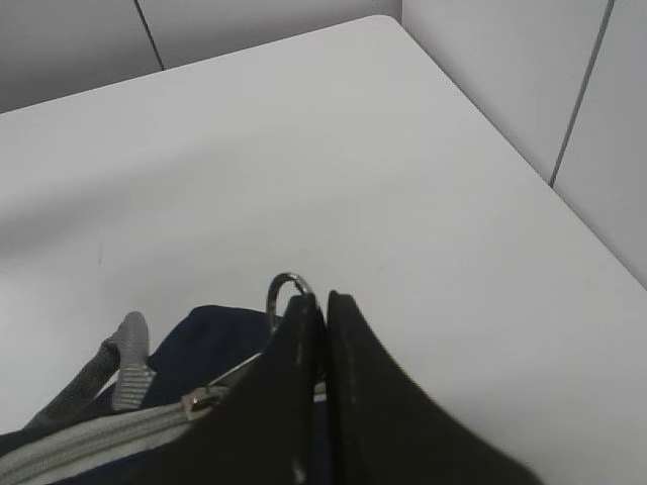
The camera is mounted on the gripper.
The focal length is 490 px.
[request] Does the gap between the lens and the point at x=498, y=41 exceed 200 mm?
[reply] Yes
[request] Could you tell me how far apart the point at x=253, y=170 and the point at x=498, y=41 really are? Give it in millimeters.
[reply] Approximately 289 mm
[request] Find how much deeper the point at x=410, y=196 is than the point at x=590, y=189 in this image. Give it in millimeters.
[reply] Approximately 66 mm
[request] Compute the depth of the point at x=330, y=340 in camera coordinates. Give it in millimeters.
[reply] Approximately 95 mm
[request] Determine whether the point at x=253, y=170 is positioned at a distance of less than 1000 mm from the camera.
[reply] Yes
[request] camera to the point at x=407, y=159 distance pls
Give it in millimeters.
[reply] Approximately 539 mm
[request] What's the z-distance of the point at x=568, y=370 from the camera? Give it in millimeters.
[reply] Approximately 364 mm
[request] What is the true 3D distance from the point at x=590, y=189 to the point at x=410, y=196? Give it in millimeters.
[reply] Approximately 159 mm
